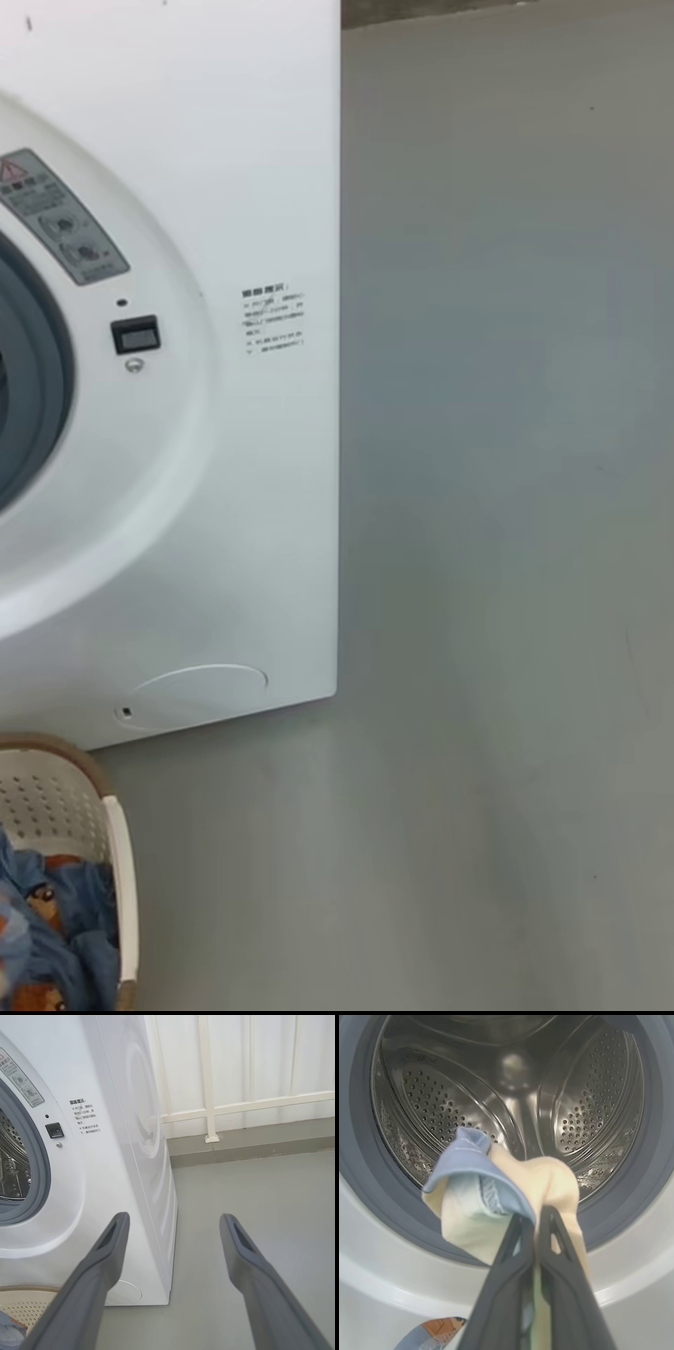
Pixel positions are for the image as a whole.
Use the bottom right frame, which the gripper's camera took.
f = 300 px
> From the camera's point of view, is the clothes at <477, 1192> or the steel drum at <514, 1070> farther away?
I think the steel drum.
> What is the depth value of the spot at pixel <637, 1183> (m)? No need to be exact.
Approximately 0.31 meters.
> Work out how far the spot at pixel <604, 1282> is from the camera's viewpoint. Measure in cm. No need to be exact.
About 37 centimeters from the camera.
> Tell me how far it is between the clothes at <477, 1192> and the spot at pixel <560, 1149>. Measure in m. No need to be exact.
0.55 meters or so.
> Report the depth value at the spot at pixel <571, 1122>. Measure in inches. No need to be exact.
Depth: 24 inches.
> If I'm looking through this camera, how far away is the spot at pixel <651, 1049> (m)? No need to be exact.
Looks like 0.24 meters.
